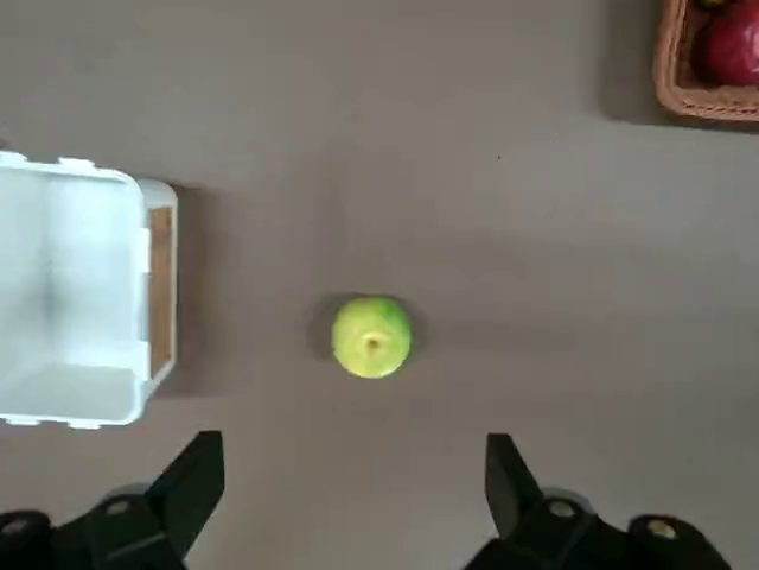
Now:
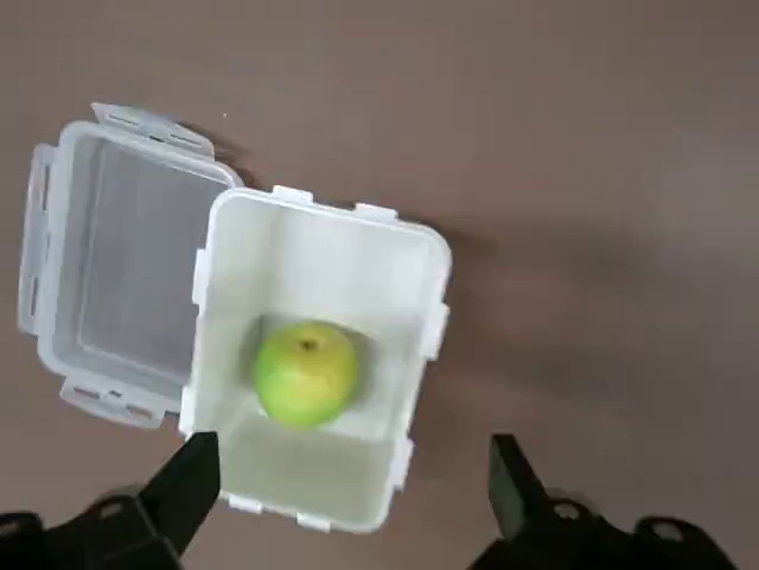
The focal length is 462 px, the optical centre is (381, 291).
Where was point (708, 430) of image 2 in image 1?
[417, 318]
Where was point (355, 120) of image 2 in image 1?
[93, 105]
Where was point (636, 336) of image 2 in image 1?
[347, 252]
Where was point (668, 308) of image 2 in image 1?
[366, 227]
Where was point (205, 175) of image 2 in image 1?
out of view
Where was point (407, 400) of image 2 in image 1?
[135, 309]
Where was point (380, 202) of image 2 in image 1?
[126, 169]
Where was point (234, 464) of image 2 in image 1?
[18, 396]
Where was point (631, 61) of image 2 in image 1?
[297, 43]
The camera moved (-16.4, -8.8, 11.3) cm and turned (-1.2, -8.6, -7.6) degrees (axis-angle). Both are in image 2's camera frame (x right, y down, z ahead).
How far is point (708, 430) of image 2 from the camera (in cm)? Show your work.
In image 1: (417, 318)
Lens distortion: small
With the camera's turn undone = (417, 318) rotated by (1.2, 8.6, 7.6) degrees = (484, 318)
Parallax in x = 484 - 708 = -224 px
Pixels from centre = 484 - 381 = 103 px
Depth = (focal length · move right - pixels from centre · move ahead) / parallax = (462 · (-16.4) - 103 · 11.3) / (-224) = (-7576.8 - 1163.9) / (-224) = -8740.7 / (-224) = 39.0 cm
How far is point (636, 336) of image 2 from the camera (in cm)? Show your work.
In image 1: (347, 252)
Lens distortion: small
With the camera's turn undone = (347, 252) rotated by (1.2, 8.6, 7.6) degrees = (422, 243)
Parallax in x = 422 - 636 = -214 px
Pixels from centre = 422 - 381 = 41 px
Depth = (focal length · move right - pixels from centre · move ahead) / parallax = (462 · (-16.4) - 41 · 11.3) / (-214) = (-7576.8 - 463.3) / (-214) = -8040.1 / (-214) = 37.6 cm
